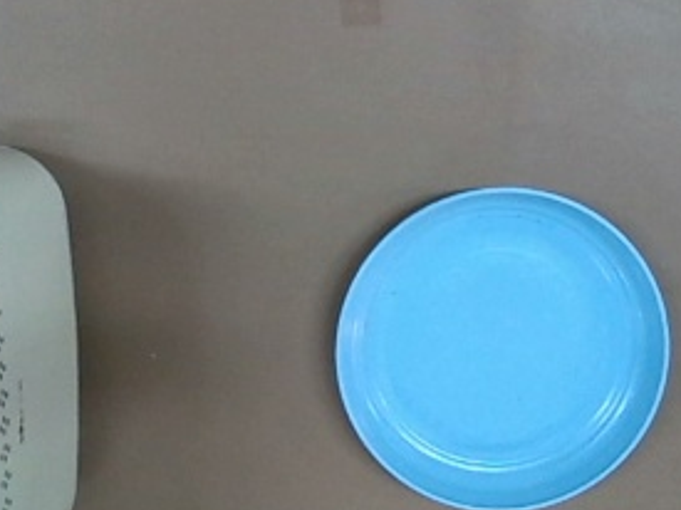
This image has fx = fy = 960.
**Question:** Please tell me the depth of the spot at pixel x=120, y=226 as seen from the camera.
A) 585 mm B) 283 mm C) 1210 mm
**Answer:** A)

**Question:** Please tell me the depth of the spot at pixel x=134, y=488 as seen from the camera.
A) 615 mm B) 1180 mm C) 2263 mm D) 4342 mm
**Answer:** A)

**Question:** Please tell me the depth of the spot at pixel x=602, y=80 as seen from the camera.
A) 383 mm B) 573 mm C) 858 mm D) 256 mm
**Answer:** B)

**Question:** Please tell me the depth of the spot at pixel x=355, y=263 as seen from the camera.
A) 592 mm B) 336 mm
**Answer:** A)

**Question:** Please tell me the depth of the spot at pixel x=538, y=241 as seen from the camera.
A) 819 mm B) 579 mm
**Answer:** B)

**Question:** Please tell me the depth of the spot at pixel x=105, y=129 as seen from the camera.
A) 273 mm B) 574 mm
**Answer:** B)

